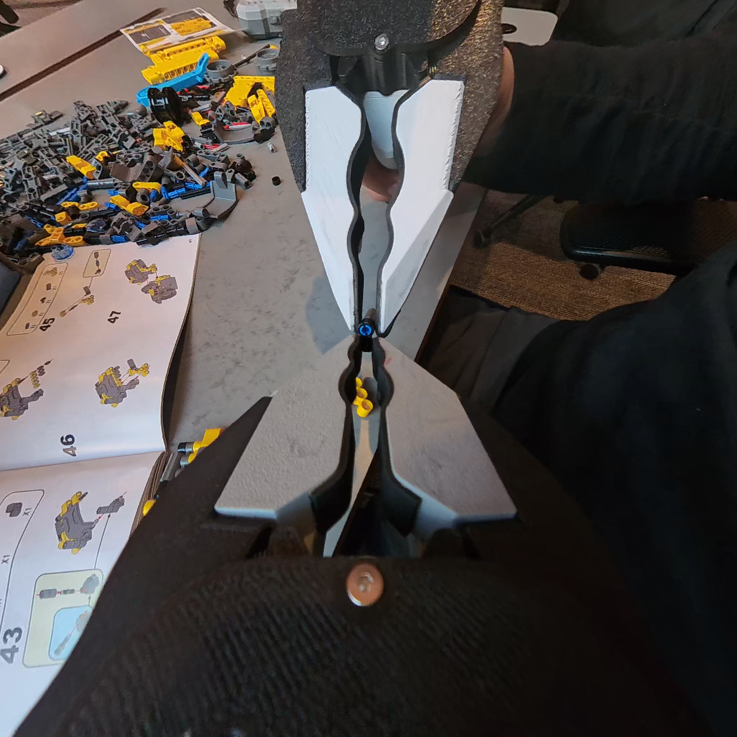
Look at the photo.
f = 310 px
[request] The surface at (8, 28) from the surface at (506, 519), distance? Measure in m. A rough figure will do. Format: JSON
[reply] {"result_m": 3.17}
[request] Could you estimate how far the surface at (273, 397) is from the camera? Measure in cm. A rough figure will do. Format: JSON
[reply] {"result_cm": 9}
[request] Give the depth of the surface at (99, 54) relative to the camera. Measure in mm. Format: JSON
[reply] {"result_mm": 427}
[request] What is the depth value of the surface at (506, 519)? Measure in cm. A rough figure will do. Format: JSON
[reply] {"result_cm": 6}
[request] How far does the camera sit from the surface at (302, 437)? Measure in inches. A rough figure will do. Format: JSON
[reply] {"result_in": 3}
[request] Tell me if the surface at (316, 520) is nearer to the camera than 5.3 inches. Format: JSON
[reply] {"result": true}
